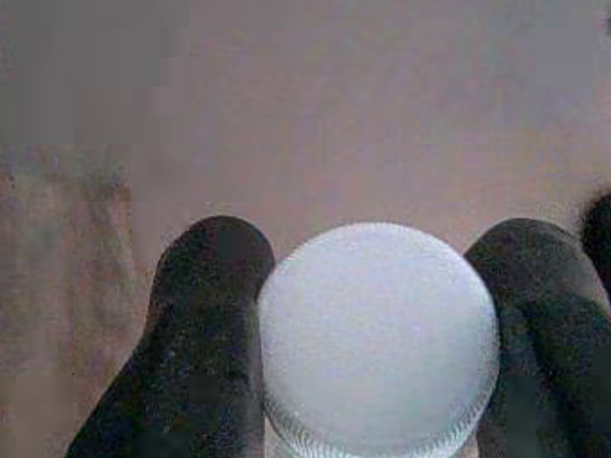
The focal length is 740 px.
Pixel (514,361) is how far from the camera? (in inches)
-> 3 inches
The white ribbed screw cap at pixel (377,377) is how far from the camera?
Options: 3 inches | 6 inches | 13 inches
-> 3 inches
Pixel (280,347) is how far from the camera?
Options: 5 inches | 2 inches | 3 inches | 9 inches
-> 3 inches
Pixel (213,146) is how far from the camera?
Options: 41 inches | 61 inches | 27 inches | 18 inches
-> 27 inches
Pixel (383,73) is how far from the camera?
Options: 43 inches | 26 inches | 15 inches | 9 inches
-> 26 inches
